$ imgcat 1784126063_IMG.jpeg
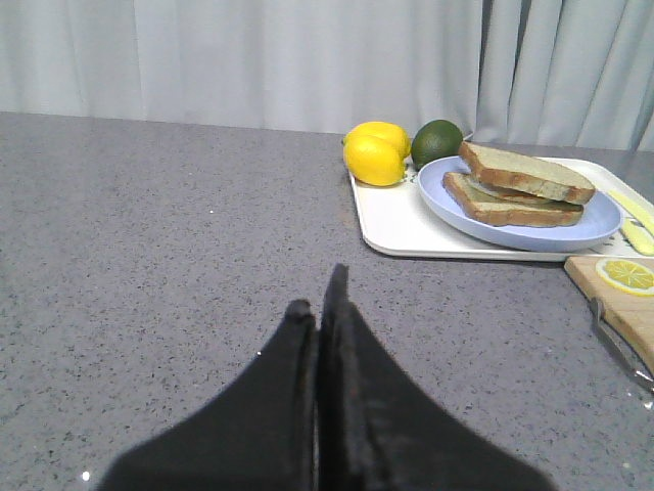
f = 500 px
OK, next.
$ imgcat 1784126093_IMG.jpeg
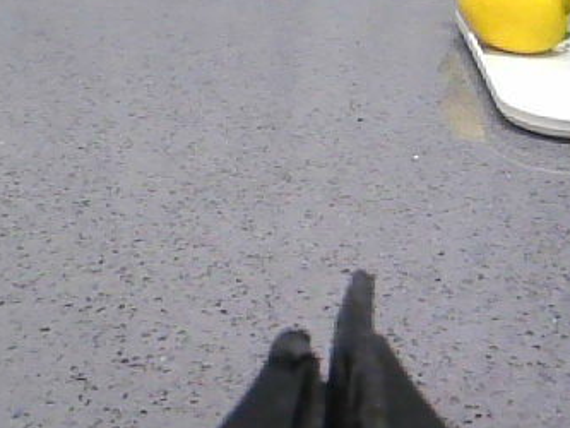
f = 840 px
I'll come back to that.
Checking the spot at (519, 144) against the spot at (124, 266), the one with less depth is the spot at (124, 266).
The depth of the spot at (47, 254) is 31 centimeters.
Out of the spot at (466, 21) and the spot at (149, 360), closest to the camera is the spot at (149, 360).
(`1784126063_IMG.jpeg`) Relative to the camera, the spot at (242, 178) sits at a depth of 64 centimeters.
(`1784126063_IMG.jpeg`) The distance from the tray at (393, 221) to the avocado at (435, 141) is 16 centimeters.
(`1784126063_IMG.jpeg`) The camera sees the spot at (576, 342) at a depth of 42 centimeters.
